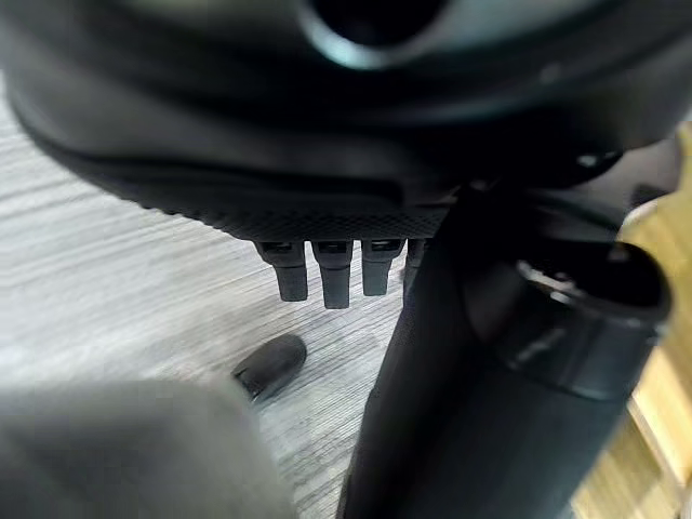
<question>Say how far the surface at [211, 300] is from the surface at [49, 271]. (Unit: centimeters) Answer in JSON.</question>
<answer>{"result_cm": 20.5}</answer>
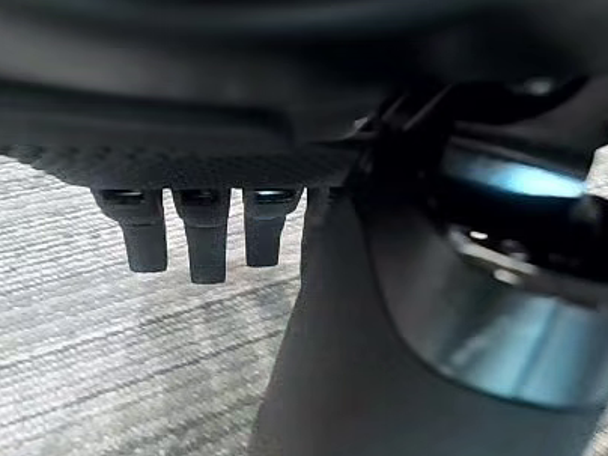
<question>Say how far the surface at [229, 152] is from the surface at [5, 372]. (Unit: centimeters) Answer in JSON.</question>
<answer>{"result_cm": 17.8}</answer>
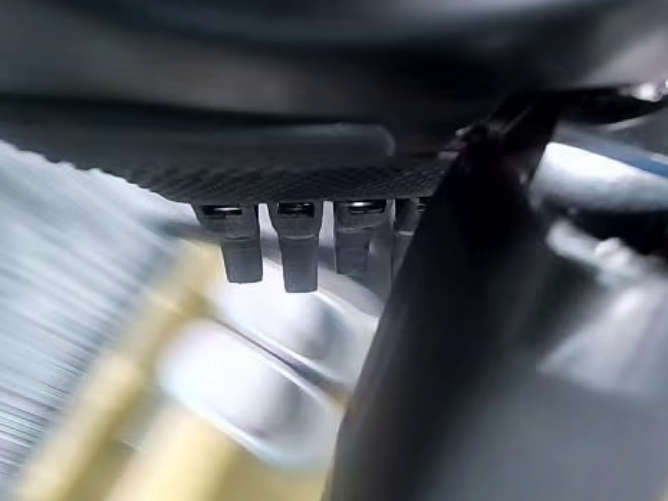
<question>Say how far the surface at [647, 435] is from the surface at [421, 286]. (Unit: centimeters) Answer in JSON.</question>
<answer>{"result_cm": 3.0}</answer>
